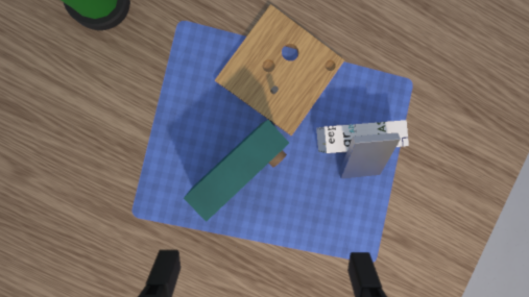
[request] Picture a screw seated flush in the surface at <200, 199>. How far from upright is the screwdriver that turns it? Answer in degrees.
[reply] 0
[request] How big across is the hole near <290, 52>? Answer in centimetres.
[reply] 2.8
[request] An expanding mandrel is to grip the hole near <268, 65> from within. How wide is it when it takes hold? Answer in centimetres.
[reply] 2.0
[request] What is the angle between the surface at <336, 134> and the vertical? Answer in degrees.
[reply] 90
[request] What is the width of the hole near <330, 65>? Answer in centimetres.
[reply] 1.7
